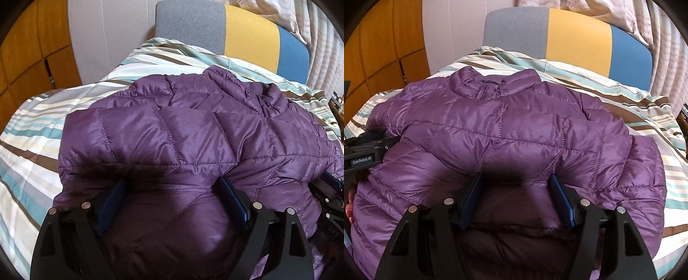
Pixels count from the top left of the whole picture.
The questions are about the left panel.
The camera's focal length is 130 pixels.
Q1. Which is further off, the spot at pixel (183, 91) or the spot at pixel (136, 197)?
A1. That would be the spot at pixel (183, 91).

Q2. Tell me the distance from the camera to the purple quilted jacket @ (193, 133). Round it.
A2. 0.11 m from the camera.

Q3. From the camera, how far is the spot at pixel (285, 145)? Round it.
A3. Estimated at 0.10 m.

